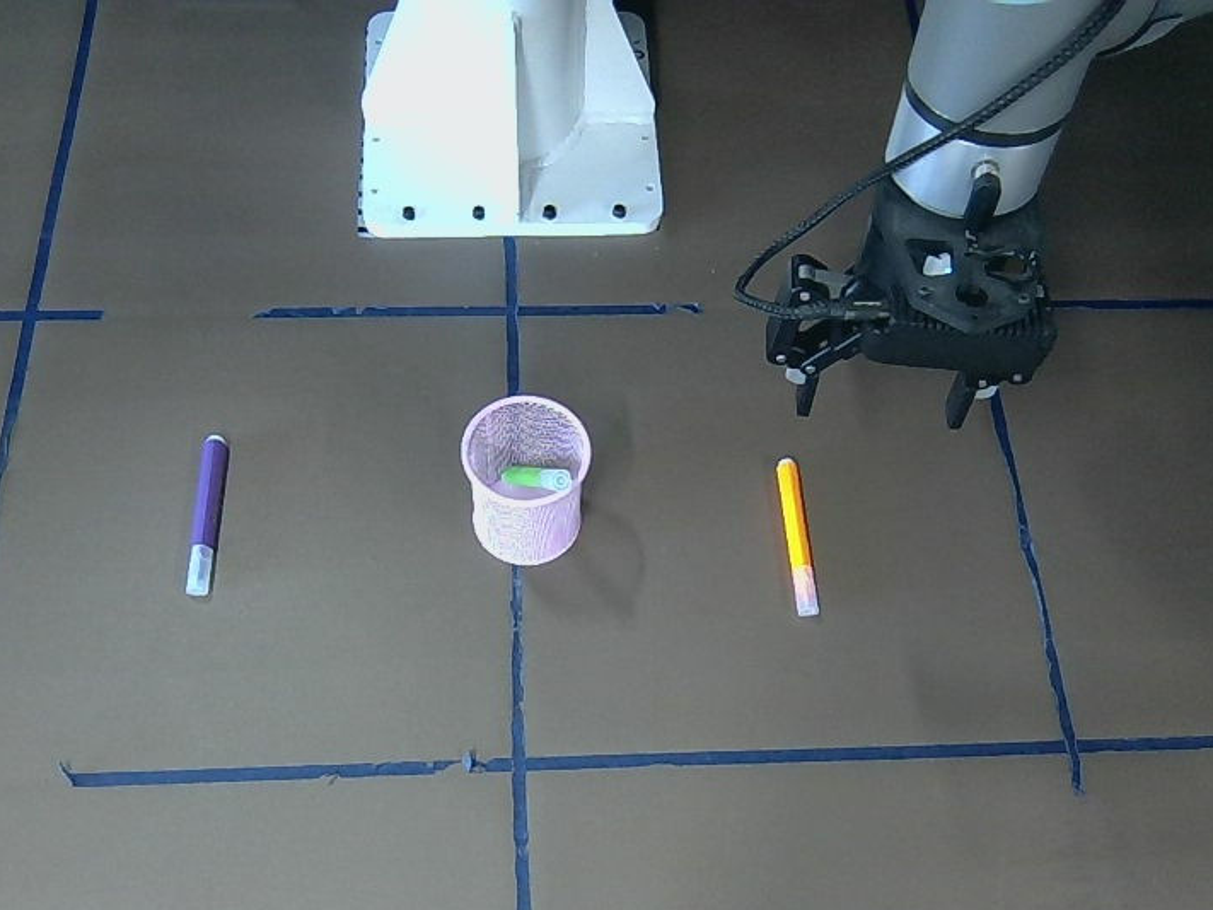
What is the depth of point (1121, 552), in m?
0.928
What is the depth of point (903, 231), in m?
0.558
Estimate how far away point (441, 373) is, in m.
0.969
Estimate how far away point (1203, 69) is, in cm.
114.9
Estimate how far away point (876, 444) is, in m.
0.961
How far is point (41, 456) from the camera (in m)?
0.921
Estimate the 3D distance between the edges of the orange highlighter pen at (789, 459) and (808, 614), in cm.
13.2
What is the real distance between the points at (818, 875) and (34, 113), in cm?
94.8
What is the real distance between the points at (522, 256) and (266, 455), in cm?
28.2
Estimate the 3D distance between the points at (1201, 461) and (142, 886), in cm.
87.6
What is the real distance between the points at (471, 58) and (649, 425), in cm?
32.9
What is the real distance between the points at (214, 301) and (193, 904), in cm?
50.4
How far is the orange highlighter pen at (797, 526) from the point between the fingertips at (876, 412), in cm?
20.2
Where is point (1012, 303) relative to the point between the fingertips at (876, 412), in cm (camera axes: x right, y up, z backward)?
1.8, 1.6, 18.7
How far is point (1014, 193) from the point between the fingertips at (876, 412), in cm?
19.2
